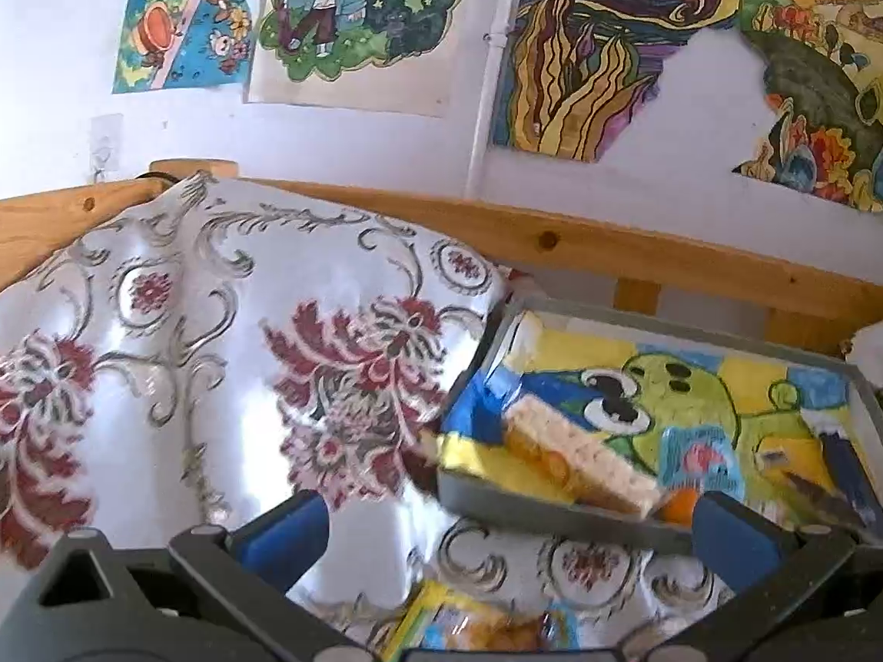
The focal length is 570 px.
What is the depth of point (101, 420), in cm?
27.9
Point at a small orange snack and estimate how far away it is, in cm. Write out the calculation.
Location: (538, 435)
Edges: (560, 487), (595, 438)
Size in pixels = √((595 − 560)² + (487 − 438)²) = 60 px
Physical size ≈ 4.1 cm
Depth = focal length × physical size / size in pixels = 570 × 4.1 / 60 = 39.0 cm
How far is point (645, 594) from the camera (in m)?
0.312
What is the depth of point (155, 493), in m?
0.277
